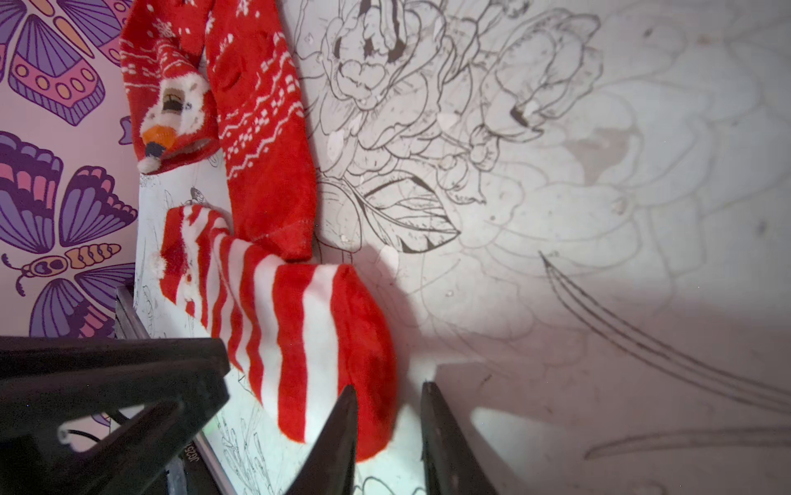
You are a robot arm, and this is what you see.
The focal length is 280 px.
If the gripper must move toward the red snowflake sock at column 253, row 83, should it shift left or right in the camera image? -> left
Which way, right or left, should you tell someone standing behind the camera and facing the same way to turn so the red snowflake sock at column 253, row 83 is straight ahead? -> left
